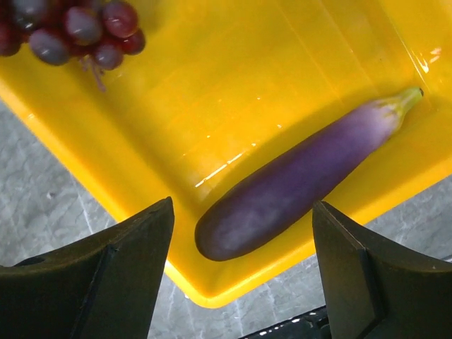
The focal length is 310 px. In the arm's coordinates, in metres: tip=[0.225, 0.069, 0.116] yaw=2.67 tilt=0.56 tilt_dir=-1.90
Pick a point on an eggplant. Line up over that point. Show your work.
Eggplant: pixel (273, 197)
Spot straight below the gripper: (261, 149)
Gap right in the picture ≈ 0.012 m
Gap up in the picture ≈ -0.025 m
Picture right, in the arm's axes = (cos(yaw), sin(yaw)) = (cos(2.67), sin(2.67)) = (-0.891, 0.454)
Picture up, in the arm's axes = (-sin(yaw), cos(yaw)) = (-0.454, -0.891)
Move = gap right × picture right + gap up × picture up = 0.012 × (-0.891, 0.454) + (-0.025) × (-0.454, -0.891) = (0.001, 0.028) m
Goal = tip + move = (0.225, 0.069) + (0.001, 0.028) = (0.226, 0.097) m
Distance to move = √(0.001² + 0.028²) = 0.028 m
Lined up before the move (within 0.02 m)? 0.028 ≥ 0.02, so no
